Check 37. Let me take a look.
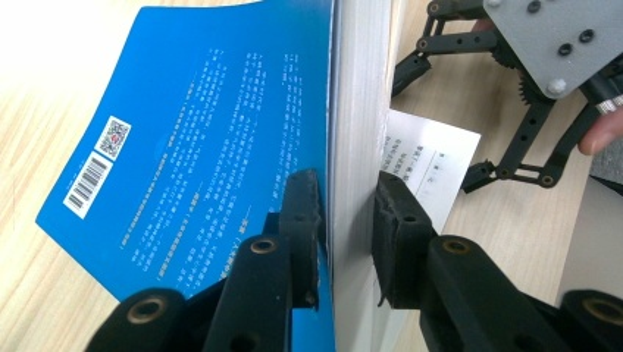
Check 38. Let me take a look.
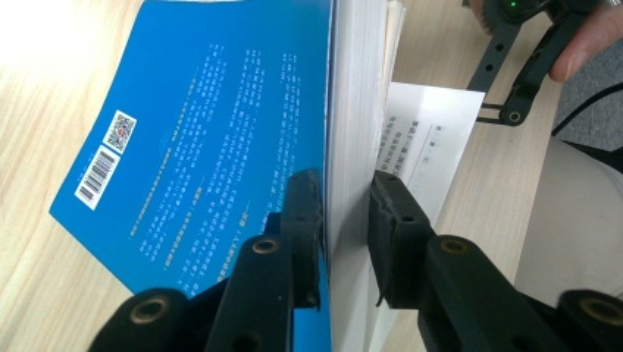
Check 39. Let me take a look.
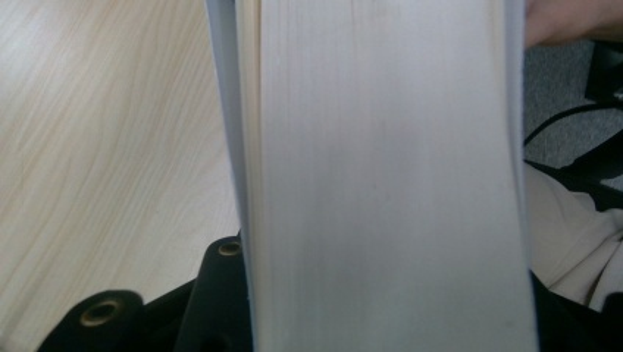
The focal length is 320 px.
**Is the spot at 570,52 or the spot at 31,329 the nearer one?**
the spot at 31,329

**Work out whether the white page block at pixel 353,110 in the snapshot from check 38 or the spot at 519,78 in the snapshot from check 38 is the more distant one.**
the spot at 519,78 in the snapshot from check 38

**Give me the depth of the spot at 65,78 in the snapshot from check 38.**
0.273 m

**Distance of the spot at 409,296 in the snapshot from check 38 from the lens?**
0.078 m

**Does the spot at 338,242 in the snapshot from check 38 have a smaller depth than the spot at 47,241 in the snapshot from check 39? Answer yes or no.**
yes

